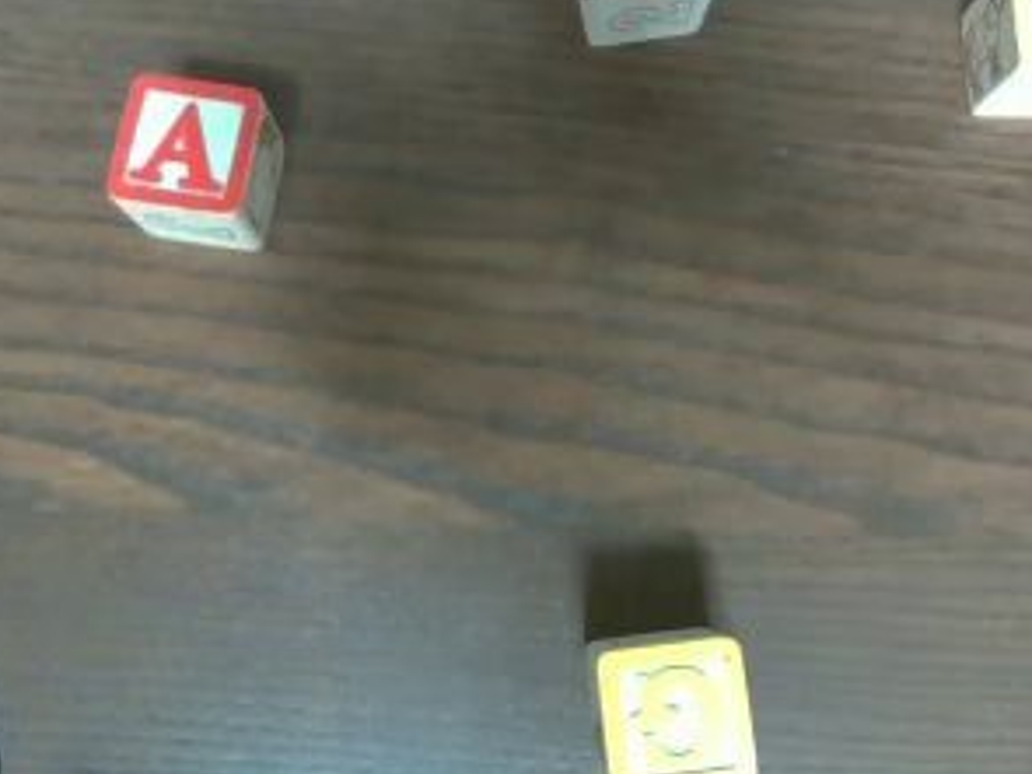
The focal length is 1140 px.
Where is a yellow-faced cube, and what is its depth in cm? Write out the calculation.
Location: (662, 677)
Edges: (602, 727), (748, 706)
Size in the image = √((748 - 602)² + (727 - 706)²) = 148 px
Actual size ≈ 3.0 cm
Distance = focal length × actual size / size in the image = 1140 × 3.0 / 148 = 23.1 cm
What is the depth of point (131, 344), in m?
0.271
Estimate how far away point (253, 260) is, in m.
0.276
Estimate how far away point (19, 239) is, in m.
0.274
